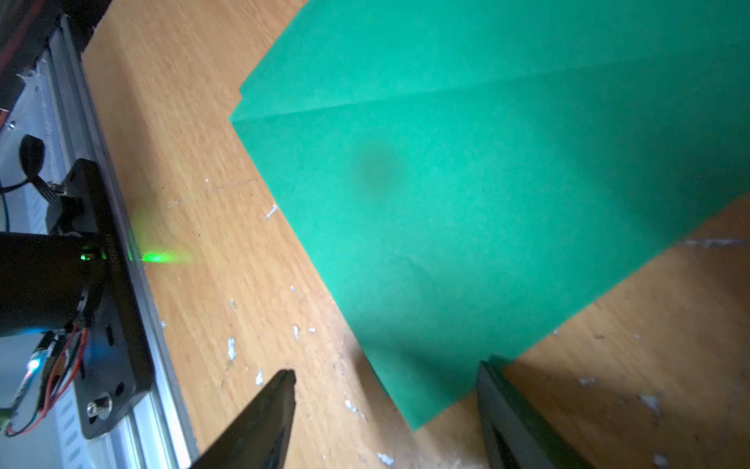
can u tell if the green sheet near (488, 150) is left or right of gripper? right
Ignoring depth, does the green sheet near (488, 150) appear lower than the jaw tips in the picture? no
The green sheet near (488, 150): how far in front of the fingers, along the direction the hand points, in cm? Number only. 4.5
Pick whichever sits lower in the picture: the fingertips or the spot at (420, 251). the fingertips
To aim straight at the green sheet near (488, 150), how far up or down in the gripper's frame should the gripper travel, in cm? up by 6.8
